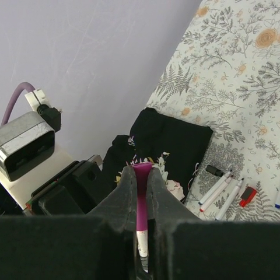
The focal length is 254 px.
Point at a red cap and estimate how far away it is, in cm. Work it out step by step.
Location: (247, 196)
Opposite edges: (241, 206), (253, 187)
Size in the image = sqrt((253 - 241)^2 + (206 - 187)^2) = 22 px
Physical size ≈ 3.4 cm
Distance from the camera = focal length * physical size / size in the image = 254 * 3.4 / 22 = 39.3 cm
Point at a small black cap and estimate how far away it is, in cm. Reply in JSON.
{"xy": [213, 170], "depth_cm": 45.6}
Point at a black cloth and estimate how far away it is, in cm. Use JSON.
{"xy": [170, 140], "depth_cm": 54.1}
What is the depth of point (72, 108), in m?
0.654
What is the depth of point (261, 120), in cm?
43.1
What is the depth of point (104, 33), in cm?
61.7
